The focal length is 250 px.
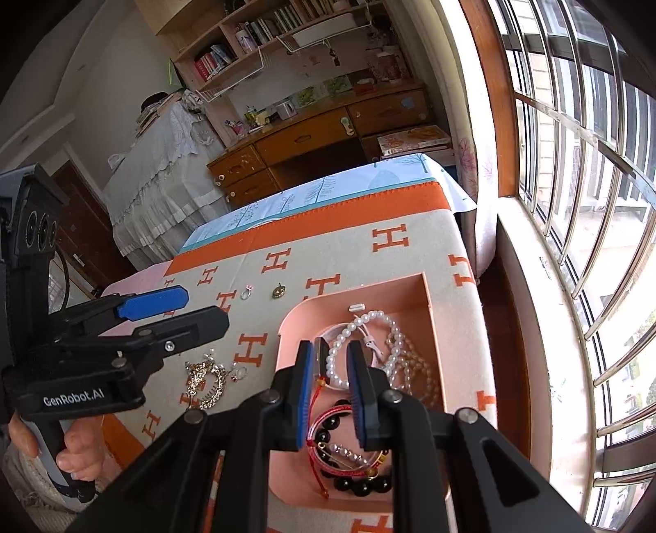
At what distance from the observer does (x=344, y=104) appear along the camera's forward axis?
0.858m

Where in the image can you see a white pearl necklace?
[361,328]

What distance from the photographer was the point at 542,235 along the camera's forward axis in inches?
22.01

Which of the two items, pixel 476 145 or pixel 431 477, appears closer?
pixel 431 477

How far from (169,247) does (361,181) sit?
1.698m

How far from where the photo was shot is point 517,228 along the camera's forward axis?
637mm

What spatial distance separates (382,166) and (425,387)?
1.385 ft

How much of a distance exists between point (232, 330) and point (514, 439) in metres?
0.806

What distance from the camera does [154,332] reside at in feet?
0.324

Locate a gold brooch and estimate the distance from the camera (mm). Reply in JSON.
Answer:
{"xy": [279, 291], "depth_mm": 329}

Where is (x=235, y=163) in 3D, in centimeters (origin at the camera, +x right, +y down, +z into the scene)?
(-50.3, -63.9, 117.1)

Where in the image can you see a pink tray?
[426, 295]

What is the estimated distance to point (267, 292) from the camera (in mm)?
342

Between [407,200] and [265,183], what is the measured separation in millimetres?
1099

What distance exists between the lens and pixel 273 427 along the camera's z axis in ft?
0.213

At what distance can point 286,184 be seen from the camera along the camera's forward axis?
129.2 cm

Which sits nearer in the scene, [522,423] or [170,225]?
[522,423]

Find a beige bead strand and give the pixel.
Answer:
[422,369]

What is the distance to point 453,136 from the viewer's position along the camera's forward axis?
559 mm

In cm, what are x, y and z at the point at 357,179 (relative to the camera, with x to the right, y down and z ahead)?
(5.5, -19.9, 45.6)

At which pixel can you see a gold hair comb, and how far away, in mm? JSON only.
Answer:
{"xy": [204, 381], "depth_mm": 281}

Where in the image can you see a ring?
(247,292)

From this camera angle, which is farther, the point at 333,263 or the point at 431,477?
the point at 333,263
